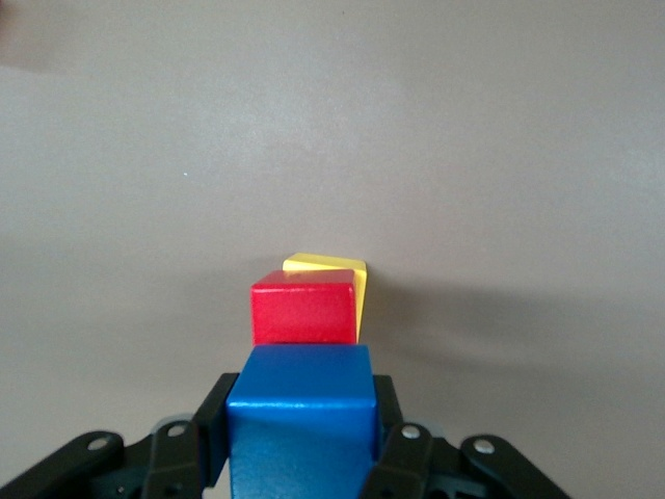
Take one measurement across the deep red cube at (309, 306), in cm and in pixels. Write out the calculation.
Actual span ≈ 4.8 cm
Opposite edges: (252, 307), (354, 306)
Span in pixels = sqrt((354 - 252)^2 + (307 - 306)^2) = 102 px
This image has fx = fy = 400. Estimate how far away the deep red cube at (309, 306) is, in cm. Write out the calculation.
Depth = focal length * actual span / span in pixels = 400 * 4.8 / 102 = 18.8 cm
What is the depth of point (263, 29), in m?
0.27
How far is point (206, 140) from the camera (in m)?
0.28
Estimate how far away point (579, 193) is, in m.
0.27
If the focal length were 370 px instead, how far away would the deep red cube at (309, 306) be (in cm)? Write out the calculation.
Depth = focal length * actual span / span in pixels = 370 * 4.8 / 102 = 17.4 cm
